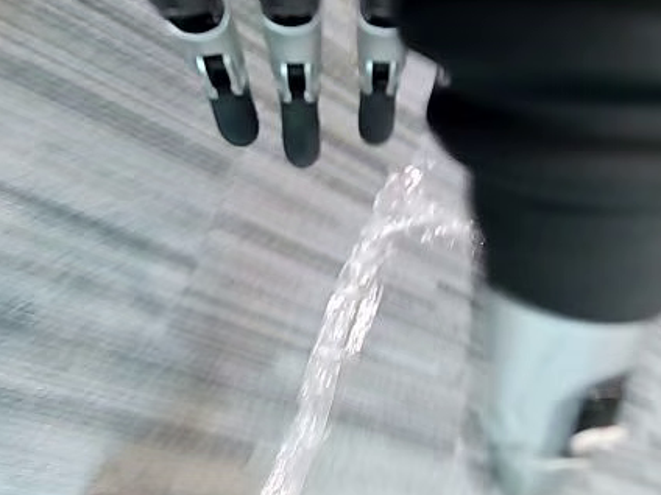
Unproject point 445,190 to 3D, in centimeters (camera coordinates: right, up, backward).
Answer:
(17.9, 8.9, -72.6)

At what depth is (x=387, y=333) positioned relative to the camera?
0.686 meters

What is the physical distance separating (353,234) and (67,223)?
342 millimetres

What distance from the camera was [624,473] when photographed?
92.9 cm

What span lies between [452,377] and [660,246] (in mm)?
688

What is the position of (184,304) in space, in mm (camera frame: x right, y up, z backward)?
(-171, -66, -570)

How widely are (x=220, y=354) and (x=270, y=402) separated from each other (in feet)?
0.306

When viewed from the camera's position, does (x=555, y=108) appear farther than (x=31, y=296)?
No

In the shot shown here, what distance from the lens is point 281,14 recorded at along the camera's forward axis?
131 millimetres

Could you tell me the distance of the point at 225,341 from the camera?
590mm

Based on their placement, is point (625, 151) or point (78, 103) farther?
point (78, 103)

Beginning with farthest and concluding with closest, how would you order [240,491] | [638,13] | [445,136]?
[240,491] → [445,136] → [638,13]

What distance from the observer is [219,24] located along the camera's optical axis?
0.446ft

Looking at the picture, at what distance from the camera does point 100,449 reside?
0.539m

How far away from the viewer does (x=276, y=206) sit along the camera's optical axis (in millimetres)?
612

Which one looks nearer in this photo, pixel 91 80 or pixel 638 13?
pixel 638 13

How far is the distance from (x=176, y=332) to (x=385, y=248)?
0.301 m

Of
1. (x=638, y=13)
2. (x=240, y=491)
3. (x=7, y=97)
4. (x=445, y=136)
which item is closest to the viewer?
(x=638, y=13)

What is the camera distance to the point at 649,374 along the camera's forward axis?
3.157ft

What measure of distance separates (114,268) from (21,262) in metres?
0.087

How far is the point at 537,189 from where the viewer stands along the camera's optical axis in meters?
0.080

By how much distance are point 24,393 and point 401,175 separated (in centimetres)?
52.6

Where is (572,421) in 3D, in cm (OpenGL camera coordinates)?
(6.5, -4.7, -12.7)
